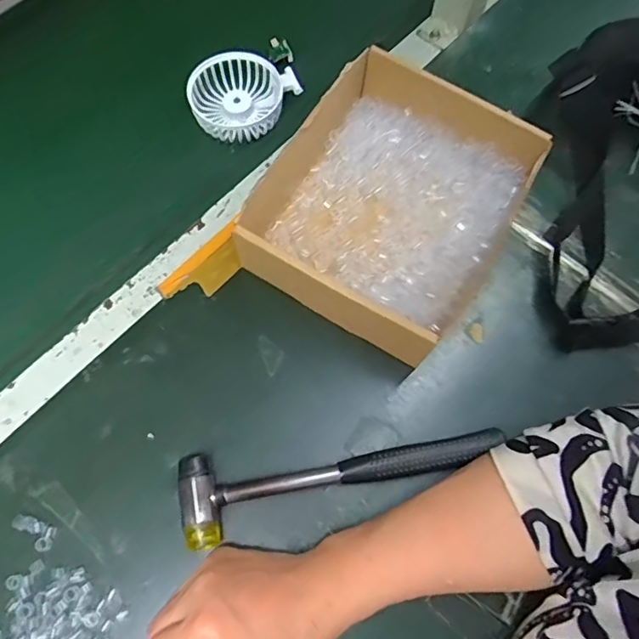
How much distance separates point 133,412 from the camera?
41.4 cm

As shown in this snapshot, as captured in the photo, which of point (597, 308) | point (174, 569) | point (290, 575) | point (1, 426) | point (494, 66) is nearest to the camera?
point (290, 575)

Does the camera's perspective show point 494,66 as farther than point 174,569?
Yes

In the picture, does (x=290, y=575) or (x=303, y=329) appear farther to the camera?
(x=303, y=329)

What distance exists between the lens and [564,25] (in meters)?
0.885

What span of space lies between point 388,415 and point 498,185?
0.211 metres

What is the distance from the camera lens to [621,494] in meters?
0.328

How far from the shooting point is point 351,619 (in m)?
0.324

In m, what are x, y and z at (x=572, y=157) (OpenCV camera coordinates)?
(0.225, -0.144, 0.487)

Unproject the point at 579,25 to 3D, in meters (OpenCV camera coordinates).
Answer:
(0.405, -0.458, 0.850)

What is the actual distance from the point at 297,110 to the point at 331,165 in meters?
0.112

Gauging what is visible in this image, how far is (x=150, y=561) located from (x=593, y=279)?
41.4 centimetres

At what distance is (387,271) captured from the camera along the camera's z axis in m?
0.447

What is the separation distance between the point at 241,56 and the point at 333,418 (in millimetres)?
364

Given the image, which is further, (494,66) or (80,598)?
(494,66)

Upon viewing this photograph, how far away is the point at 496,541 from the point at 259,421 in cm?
18.2

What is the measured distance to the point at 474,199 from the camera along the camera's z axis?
0.457m

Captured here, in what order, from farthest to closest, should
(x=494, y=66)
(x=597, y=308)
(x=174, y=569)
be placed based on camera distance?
1. (x=494, y=66)
2. (x=597, y=308)
3. (x=174, y=569)

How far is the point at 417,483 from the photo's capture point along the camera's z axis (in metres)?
0.395

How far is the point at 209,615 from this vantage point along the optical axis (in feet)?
0.998

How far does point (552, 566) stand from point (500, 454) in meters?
0.072

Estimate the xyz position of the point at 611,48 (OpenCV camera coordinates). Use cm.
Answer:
(29.4, -27.2, 55.0)

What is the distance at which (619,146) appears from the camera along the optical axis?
48.2 centimetres
